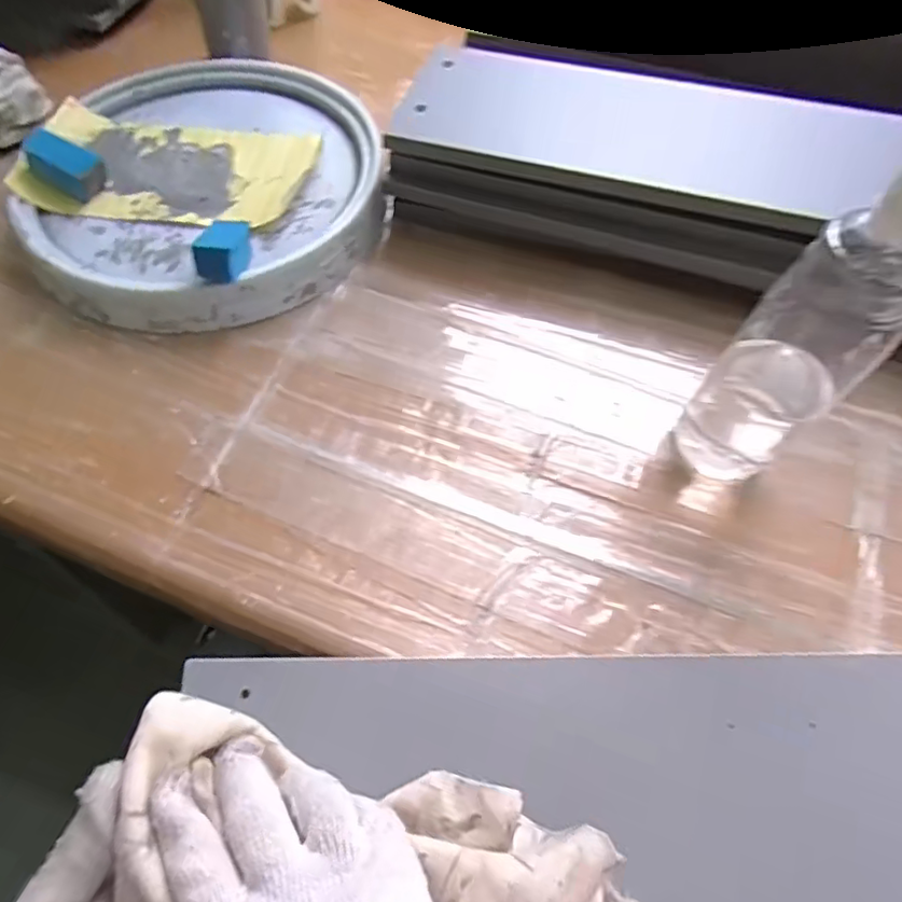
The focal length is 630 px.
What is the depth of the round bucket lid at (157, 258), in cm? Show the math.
Edge pixels: (6, 197), (386, 197)
Physical size ≈ 29.6 cm
Apparent size = 386 - 6 = 380 px
Depth = focal length * physical size / apparent size = 630 * 29.6 / 380 = 49.1 cm
